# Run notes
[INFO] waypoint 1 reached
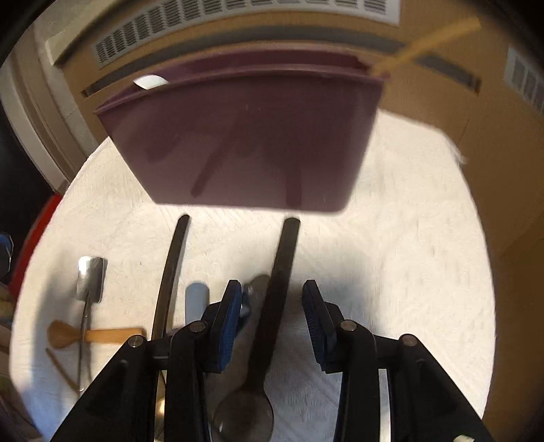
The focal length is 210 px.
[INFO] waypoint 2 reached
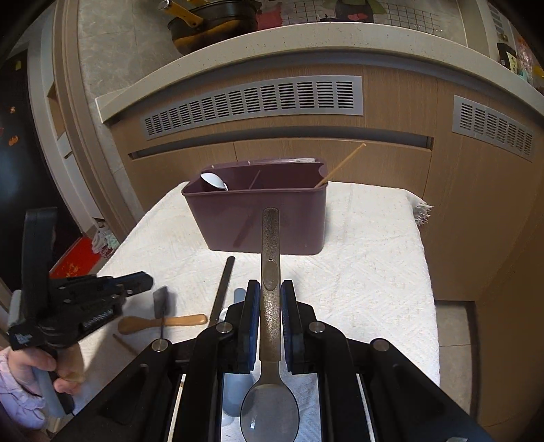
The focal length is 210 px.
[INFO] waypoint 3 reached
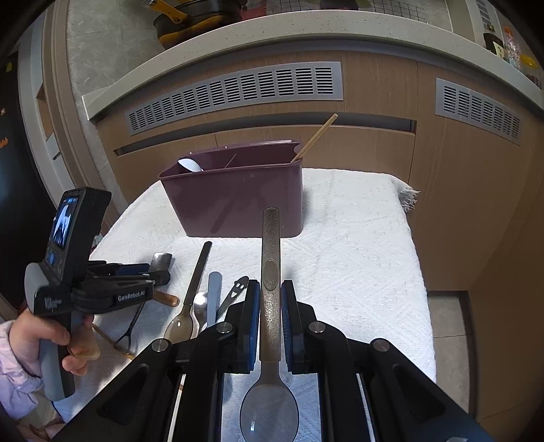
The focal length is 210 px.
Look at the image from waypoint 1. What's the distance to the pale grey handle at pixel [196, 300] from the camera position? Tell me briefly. It's 12.1 centimeters away.
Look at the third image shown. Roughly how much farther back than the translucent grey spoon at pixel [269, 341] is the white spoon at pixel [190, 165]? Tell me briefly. The gap is 18.4 centimeters.
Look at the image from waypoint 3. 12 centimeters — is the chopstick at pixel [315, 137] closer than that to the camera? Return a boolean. False
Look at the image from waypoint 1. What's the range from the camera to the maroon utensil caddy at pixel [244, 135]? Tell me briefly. Around 10.9 centimeters.
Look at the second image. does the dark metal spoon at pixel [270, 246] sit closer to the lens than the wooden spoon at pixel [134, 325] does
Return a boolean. True
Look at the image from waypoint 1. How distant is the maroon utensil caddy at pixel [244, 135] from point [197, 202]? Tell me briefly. About 8.1 centimeters apart.
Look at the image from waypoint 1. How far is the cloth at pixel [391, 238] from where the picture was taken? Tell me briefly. I'd estimate 14.0 centimeters.
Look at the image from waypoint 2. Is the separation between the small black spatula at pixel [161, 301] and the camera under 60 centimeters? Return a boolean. True
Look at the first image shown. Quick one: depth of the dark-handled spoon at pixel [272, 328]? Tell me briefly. 11.3 centimeters or so.
